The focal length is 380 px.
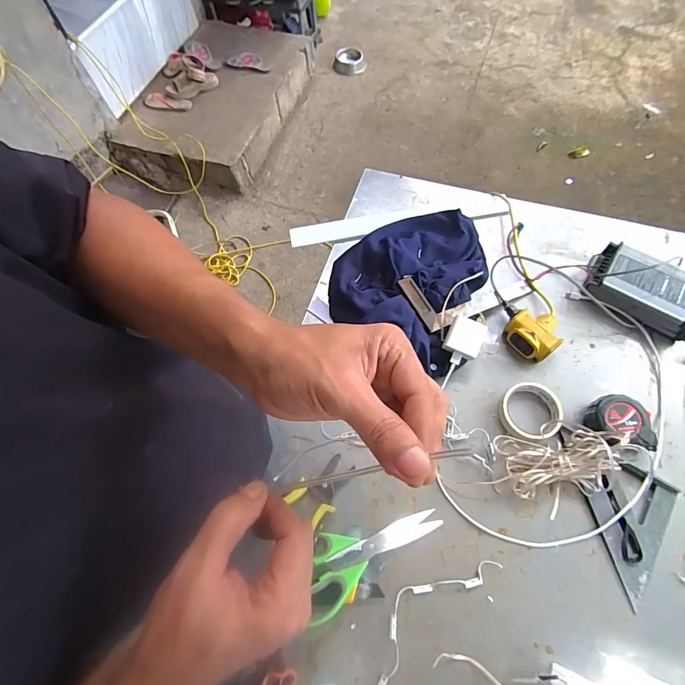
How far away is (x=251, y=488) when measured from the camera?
9.04 inches

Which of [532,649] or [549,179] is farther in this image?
[549,179]

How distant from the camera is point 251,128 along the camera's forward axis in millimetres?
1862

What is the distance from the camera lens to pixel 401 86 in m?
2.286

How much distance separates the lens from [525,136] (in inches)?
78.55

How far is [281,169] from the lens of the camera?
211.8 centimetres

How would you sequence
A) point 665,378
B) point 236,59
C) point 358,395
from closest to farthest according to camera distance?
point 358,395
point 665,378
point 236,59

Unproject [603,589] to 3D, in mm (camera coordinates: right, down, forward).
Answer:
(352, 332, 494)

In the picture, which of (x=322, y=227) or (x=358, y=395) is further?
(x=322, y=227)

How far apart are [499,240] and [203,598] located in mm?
755

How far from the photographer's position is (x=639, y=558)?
0.505m

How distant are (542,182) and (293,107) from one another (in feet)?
4.650

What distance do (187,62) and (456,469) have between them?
250.1 centimetres

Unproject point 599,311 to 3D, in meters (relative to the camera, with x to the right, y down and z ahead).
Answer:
(0.466, -0.055, 0.674)

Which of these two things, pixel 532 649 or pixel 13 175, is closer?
pixel 13 175

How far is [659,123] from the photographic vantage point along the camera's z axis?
1.998 metres

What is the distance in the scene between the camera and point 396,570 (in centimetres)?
51.5

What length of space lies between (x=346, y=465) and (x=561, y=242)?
1.957ft

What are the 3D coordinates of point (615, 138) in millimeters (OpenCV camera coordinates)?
(1452, -1078, 1981)

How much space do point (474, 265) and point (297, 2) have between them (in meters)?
2.420

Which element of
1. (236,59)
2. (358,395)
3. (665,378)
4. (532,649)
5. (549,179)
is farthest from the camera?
(236,59)

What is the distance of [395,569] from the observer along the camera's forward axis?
515mm

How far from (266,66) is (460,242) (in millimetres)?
1966
